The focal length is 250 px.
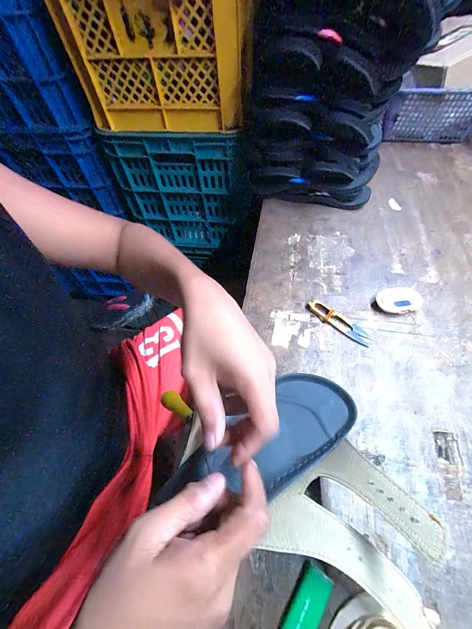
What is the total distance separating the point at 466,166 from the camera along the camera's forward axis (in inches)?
22.05

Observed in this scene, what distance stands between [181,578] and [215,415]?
0.091 metres

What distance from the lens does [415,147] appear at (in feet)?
2.062

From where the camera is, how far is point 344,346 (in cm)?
35.6

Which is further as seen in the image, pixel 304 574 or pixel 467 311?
pixel 467 311

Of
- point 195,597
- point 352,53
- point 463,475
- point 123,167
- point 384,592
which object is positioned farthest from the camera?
point 123,167

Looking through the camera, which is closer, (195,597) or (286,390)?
(195,597)

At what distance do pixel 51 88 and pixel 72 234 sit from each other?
427 mm

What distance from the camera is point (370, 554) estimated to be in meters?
0.201

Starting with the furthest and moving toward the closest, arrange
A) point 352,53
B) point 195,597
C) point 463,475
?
point 352,53 > point 463,475 > point 195,597

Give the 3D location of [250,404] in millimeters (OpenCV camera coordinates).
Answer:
(11, 68, 193)

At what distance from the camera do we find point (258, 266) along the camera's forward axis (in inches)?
17.71

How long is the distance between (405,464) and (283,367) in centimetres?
16.6

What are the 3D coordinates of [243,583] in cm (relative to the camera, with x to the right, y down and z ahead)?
(0.7, 24.3, 23.1)

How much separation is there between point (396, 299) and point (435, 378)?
0.384ft

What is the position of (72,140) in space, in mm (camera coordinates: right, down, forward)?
(-362, -387, 568)

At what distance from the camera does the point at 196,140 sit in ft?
1.732

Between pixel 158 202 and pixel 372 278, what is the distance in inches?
22.00

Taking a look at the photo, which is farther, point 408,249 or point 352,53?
point 408,249

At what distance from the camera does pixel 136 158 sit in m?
0.582

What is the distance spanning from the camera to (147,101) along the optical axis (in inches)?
19.42

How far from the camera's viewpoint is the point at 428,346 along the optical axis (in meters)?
0.348

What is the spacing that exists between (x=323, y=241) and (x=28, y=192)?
1.408 ft
